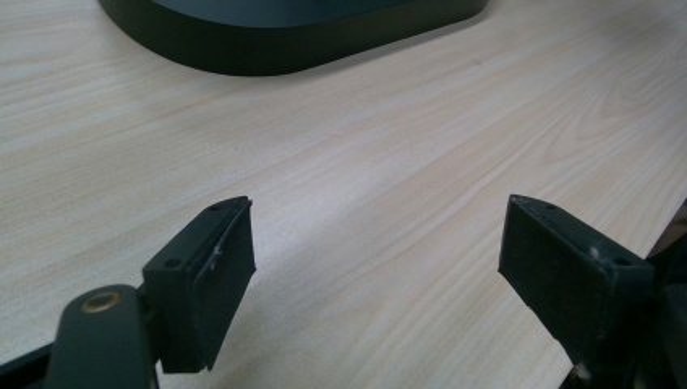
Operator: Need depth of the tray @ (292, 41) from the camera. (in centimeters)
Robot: Approx. 17.1 cm.
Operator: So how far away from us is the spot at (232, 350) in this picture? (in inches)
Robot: Approx. 4.7 in.
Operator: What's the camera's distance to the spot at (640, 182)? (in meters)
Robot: Approx. 0.220 m.
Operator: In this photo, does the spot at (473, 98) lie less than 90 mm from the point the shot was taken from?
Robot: No.
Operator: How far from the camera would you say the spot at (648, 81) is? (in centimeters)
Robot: Approx. 28.6 cm.
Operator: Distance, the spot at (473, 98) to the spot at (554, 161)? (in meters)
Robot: Approx. 0.061 m.
